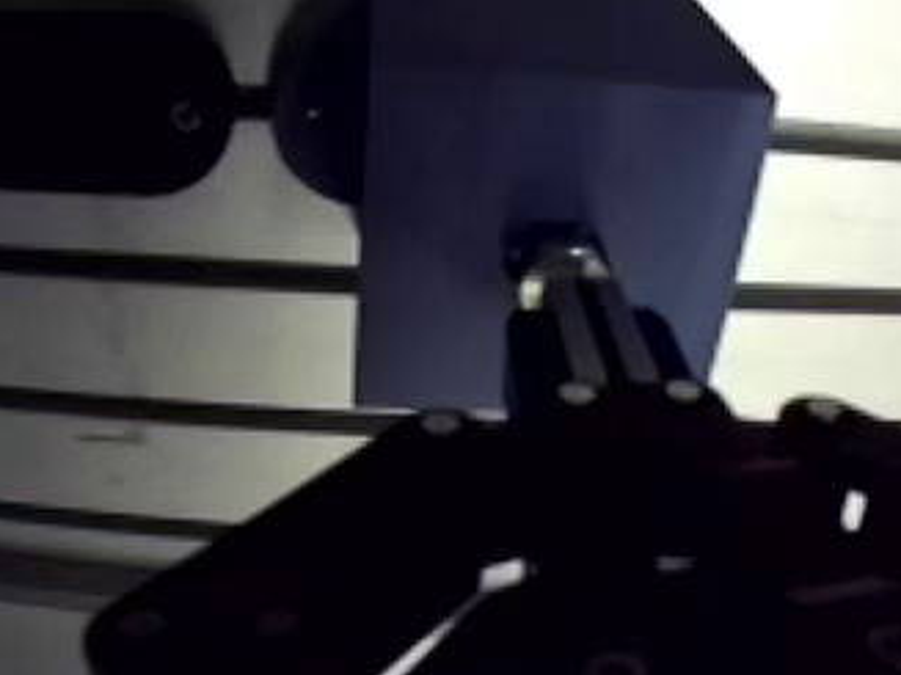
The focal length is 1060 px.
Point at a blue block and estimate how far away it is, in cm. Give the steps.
Pixel: (571, 103)
Edges: (363, 185), (751, 202)
Apparent size = √((751 - 363)² + (202 - 185)²) = 388 px
Physical size ≈ 7.3 cm
Distance from the camera = focal length · physical size / apparent size = 1060 · 7.3 / 388 = 19.9 cm
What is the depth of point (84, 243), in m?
0.28
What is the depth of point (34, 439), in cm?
31.3
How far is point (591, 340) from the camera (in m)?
0.15
